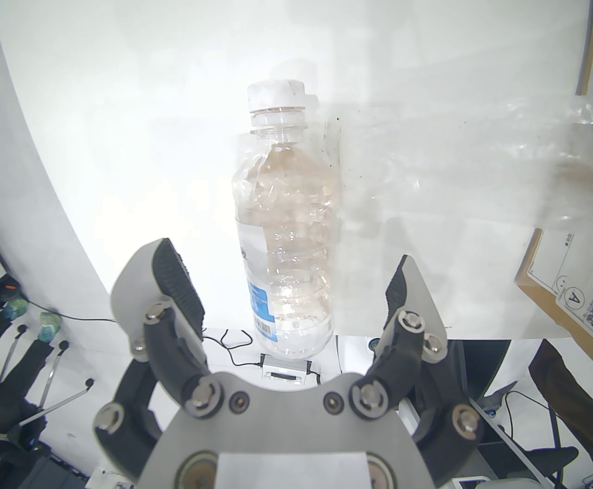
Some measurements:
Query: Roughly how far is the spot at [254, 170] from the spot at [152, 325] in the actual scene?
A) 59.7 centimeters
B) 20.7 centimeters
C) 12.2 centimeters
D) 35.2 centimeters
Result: C
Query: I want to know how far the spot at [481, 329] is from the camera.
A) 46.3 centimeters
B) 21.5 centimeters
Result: B
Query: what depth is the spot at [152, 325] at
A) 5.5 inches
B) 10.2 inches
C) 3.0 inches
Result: C
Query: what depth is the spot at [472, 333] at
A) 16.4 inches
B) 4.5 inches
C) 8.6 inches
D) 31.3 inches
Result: C
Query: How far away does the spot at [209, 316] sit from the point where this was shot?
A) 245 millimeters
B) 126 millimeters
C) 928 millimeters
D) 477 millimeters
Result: A
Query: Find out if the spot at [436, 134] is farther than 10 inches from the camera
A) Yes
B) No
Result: B
